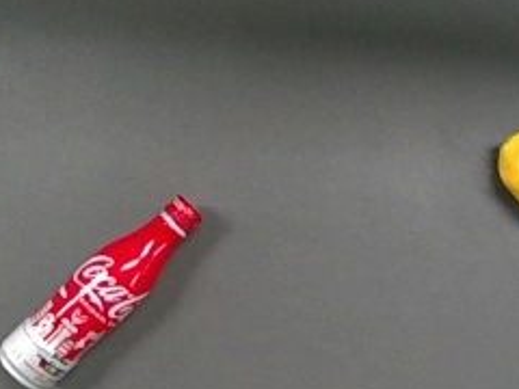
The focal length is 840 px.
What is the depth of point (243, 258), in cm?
68.9
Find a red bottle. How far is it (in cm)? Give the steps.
Location: (111, 284)
Endpoints: (14, 377), (191, 206)
Span in pixels = √((191 − 14)² + (377 − 206)²) = 246 px
Actual span ≈ 19.7 cm
Distance = focal length × actual span / span in pixels = 840 × 19.7 / 246 = 67.3 cm
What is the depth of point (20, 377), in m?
0.666
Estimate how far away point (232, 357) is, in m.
0.687
